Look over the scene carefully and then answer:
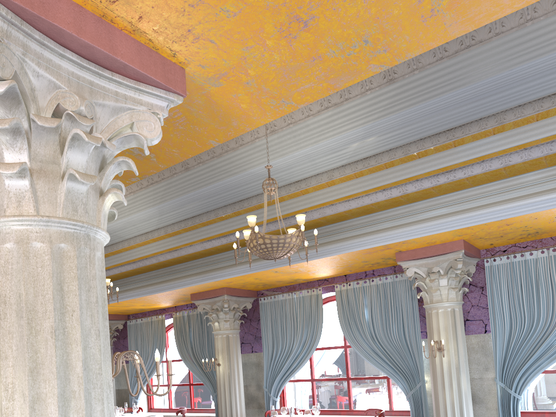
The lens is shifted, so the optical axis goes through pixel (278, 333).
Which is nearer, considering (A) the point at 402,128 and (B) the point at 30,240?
(B) the point at 30,240

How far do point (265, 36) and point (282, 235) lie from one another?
303 cm

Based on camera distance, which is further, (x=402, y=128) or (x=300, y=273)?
(x=300, y=273)

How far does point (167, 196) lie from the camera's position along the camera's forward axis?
25.5ft

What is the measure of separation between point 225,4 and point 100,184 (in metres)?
0.99

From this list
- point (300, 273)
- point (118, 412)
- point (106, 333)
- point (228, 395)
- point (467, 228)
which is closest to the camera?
point (106, 333)

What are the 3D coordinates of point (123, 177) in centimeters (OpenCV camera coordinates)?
(-126, -127, 378)

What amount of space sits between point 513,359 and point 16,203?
731 cm

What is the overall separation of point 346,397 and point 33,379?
27.1ft

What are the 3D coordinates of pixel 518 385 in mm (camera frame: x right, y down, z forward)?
(3765, 817, 7269)

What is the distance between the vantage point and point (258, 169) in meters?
6.77

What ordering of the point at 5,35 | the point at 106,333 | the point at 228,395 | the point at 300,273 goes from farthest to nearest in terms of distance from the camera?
the point at 228,395
the point at 300,273
the point at 106,333
the point at 5,35

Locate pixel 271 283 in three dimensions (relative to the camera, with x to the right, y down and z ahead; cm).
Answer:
(-13, -103, 965)

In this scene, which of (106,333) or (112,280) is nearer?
(106,333)

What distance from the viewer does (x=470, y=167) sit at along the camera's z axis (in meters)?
5.74

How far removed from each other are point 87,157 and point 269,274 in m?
6.47

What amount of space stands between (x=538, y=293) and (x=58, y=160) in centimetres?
708

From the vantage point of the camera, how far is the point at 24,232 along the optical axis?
79.7 inches

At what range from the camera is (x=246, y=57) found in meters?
2.40

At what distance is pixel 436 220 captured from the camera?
631cm

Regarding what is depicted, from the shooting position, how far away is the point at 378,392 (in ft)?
30.7

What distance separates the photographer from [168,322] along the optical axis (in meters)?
12.7

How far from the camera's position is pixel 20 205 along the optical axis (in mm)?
2016
